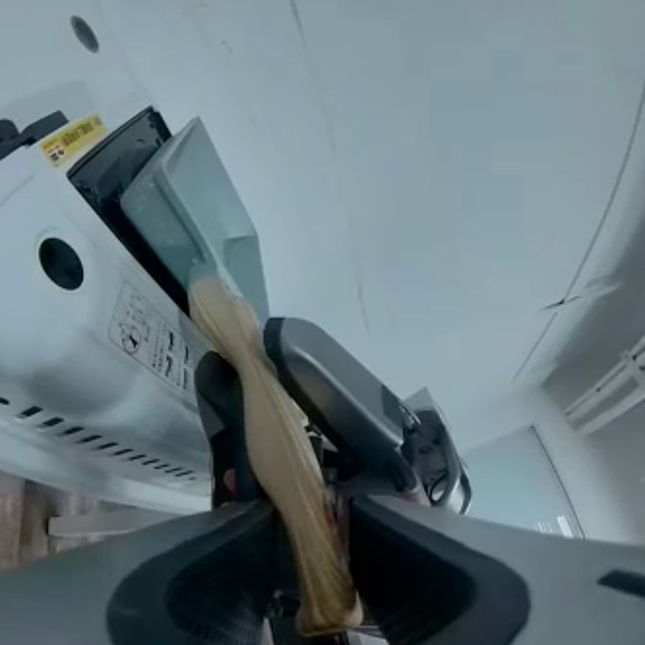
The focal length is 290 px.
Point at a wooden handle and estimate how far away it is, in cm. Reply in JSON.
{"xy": [281, 458], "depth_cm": 9.8}
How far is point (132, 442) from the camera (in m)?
0.135
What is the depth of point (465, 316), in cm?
112.8
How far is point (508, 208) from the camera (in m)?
0.731
